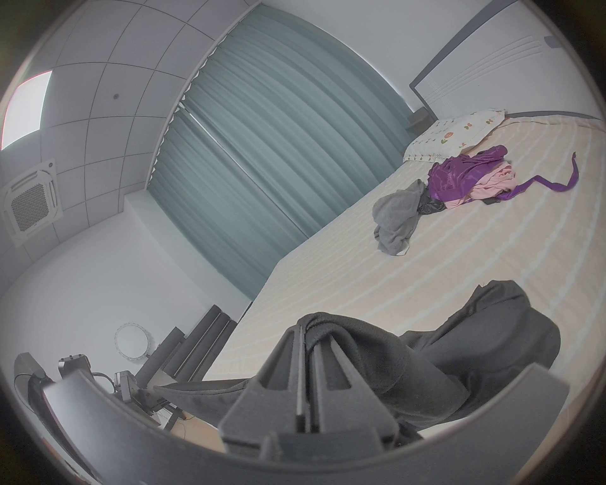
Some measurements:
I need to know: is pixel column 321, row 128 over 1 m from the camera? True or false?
true
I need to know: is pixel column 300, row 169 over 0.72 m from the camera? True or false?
true
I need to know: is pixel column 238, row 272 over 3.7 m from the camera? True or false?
false
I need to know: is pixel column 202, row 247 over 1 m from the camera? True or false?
true
